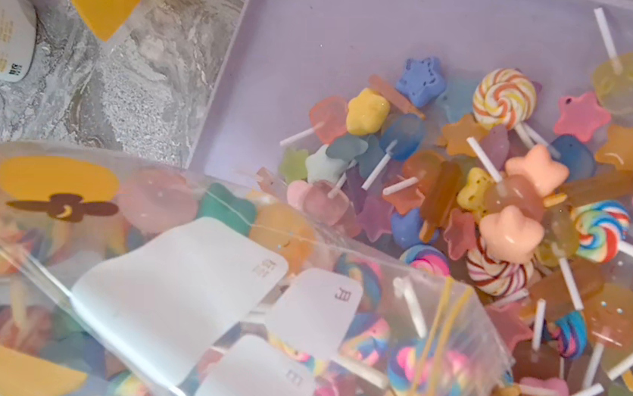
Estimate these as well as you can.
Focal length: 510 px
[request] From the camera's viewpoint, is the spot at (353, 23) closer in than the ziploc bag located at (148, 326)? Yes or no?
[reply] No
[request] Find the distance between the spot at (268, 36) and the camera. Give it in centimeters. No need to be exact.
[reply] ~31 centimeters
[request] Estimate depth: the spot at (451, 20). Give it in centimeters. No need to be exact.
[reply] ~25 centimeters
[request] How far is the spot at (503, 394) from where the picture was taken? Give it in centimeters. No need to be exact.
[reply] ~19 centimeters
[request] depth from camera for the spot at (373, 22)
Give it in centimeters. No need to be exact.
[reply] ~27 centimeters
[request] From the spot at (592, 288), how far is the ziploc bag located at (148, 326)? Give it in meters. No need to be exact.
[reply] ~0.16 meters
